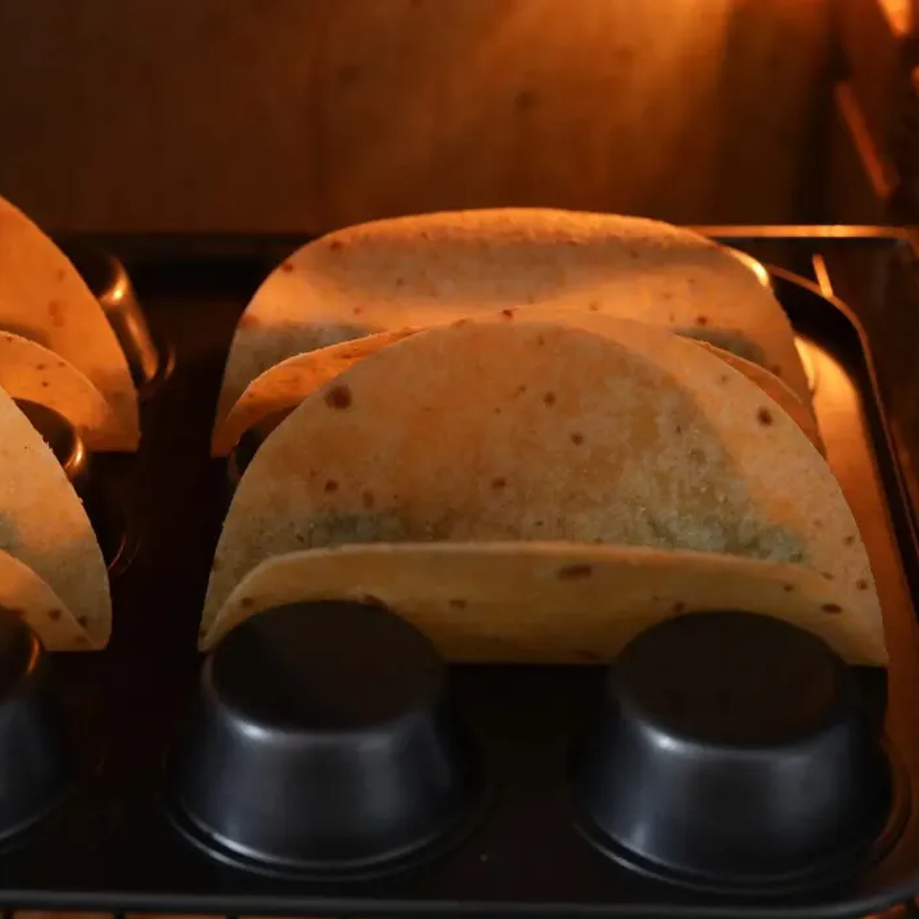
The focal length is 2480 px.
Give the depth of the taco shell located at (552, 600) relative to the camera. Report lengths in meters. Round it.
0.56 metres
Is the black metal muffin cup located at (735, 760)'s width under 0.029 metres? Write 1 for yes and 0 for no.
0
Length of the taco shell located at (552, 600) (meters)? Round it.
0.14 metres
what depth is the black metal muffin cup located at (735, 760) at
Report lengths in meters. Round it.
0.51 metres
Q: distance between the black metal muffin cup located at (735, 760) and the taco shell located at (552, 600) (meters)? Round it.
0.06 metres
